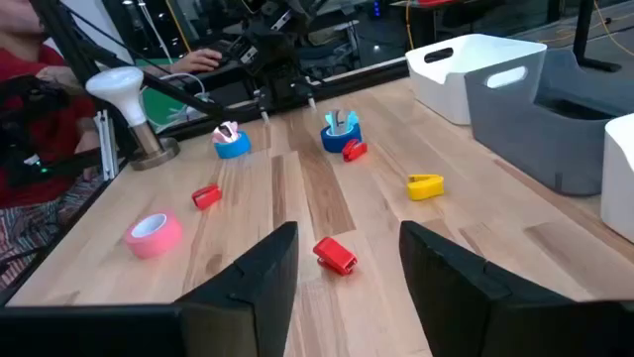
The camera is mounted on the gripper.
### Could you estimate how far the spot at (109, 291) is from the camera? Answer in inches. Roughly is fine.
13 inches, roughly.

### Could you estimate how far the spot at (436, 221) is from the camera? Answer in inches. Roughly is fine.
12 inches, roughly.

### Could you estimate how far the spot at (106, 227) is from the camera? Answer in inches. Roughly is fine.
18 inches, roughly.

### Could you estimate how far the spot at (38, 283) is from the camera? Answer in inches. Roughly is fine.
15 inches, roughly.

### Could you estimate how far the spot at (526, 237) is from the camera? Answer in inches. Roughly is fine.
11 inches, roughly.

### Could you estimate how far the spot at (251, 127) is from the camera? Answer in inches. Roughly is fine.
27 inches, roughly.

